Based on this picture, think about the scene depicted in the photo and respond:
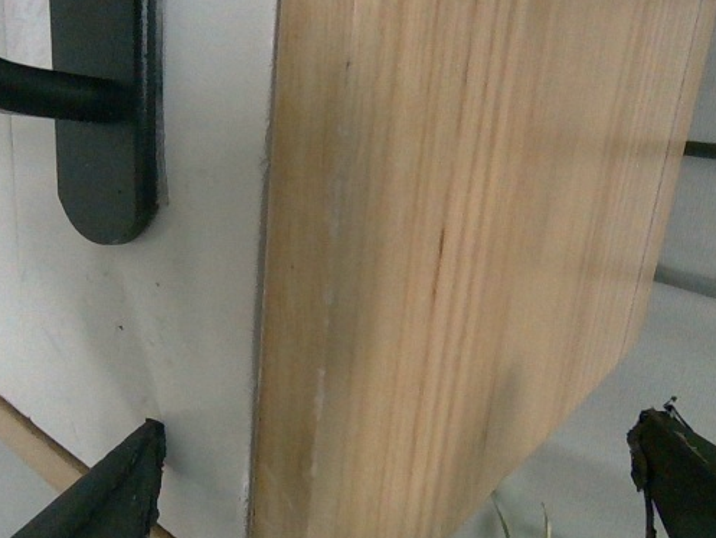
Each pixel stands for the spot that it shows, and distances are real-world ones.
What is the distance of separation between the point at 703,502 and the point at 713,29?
0.894 ft

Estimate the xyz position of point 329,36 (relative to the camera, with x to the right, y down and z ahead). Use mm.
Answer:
(-3, -26, 65)

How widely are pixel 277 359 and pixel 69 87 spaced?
0.162 feet

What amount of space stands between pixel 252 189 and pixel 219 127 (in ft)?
0.034

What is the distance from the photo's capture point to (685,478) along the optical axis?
88mm

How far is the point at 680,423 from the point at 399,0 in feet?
0.255

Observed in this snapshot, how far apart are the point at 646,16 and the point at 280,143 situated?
0.453ft

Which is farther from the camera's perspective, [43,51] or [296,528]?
[43,51]

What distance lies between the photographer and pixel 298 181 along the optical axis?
70 millimetres

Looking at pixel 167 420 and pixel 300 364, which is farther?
pixel 167 420

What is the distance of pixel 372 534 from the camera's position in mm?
93

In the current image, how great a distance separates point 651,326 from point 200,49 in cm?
32.1

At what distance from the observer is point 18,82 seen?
76 mm

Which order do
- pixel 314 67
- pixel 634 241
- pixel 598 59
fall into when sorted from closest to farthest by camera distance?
pixel 314 67 < pixel 598 59 < pixel 634 241

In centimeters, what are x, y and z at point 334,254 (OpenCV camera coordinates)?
(-0.3, -0.2, 7.0)

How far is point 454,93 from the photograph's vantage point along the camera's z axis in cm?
8.5

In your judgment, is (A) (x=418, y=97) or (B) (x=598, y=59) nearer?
(A) (x=418, y=97)

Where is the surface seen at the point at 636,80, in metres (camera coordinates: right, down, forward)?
(0.079, -0.053, 0.169)

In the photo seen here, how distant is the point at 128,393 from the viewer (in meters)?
0.100

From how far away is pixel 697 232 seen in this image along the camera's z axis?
30.6 cm

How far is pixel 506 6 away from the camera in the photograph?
0.304ft

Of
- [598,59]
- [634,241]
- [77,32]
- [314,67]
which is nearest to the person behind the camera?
[314,67]

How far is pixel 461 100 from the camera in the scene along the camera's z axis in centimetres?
8.7
